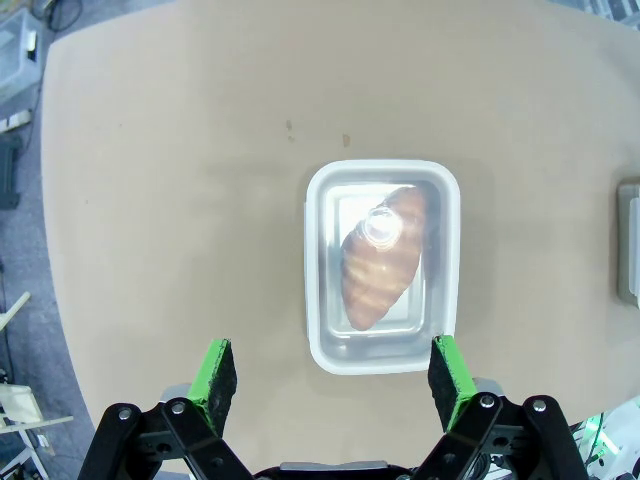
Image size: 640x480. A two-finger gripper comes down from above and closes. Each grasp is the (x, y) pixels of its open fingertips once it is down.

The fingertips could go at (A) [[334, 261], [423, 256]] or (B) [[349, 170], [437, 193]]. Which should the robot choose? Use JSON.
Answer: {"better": "A", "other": "slips"}

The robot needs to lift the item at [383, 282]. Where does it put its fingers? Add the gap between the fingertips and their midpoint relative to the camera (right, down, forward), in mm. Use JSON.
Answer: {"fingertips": [[333, 245], [421, 265]], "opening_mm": 90, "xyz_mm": [57, 10, 346]}

